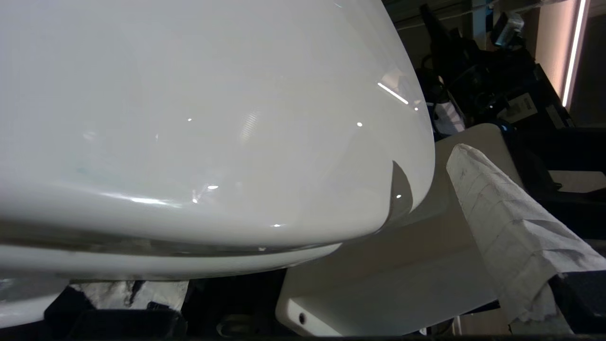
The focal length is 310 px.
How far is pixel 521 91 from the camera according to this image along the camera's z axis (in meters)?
0.468
